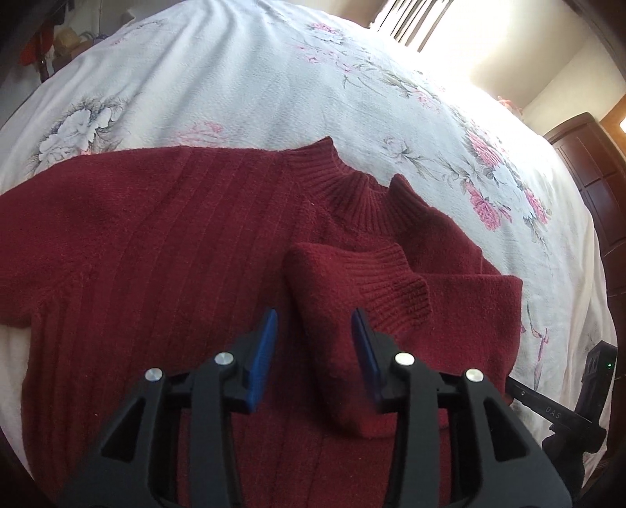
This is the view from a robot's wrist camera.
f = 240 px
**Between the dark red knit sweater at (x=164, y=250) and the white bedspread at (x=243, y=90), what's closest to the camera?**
The dark red knit sweater, by the look of it.

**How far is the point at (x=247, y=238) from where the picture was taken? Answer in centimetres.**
It's about 17.1 cm away.

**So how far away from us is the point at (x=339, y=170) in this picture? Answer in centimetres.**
That's 24.2 cm.

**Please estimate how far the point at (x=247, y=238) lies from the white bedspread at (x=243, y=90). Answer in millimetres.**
Estimated: 253 mm.

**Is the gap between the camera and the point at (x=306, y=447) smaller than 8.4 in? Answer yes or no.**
yes

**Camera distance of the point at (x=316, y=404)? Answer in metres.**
0.130 m or so.

